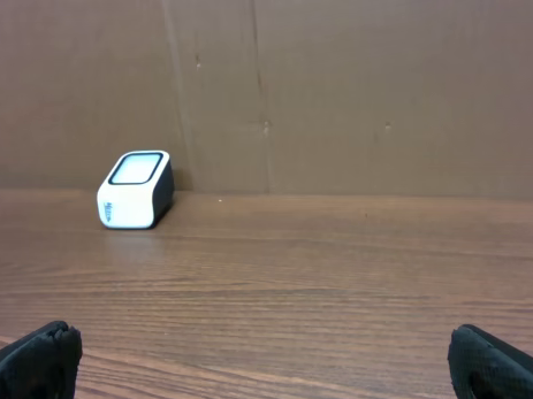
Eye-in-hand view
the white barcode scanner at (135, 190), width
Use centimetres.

Edge to edge, the white barcode scanner at (135, 190) spans 11.1cm.

